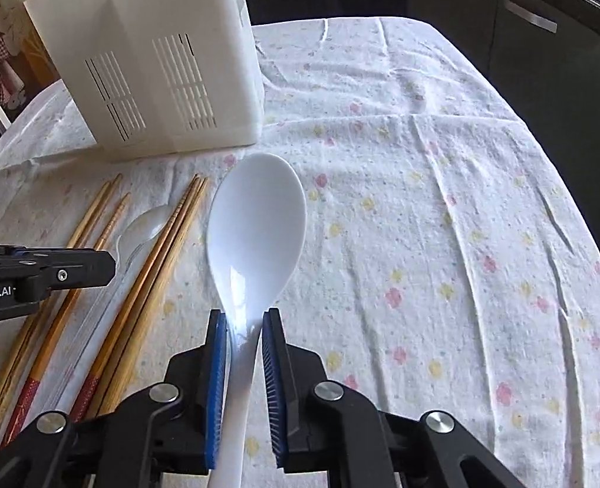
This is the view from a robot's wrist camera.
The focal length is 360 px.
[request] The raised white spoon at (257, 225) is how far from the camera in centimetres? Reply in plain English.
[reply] I'd estimate 13.2 centimetres.
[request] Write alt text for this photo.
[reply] A black gripper with a white spoon between its jaws over a table with a floral cloth, chopsticks and a white slotted container.
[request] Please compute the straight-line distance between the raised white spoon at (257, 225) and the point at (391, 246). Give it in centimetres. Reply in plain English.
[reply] That's roughly 9.1 centimetres.
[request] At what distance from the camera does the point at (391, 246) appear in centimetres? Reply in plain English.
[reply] The depth is 19.4 centimetres.
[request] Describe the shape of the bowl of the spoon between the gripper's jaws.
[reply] An elongated oval
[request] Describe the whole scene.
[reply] A black gripper with blue-lined jaws is at a white spoon above a table covered with a wrinkled, floral-patterned white cloth. To the left lie several wooden chopsticks and a clear or whitish spoon, with part of another black device at the edge. A white container with slotted sides stands behind them.
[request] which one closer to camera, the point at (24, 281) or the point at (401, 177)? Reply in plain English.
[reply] Pretty sure it's the point at (24, 281).
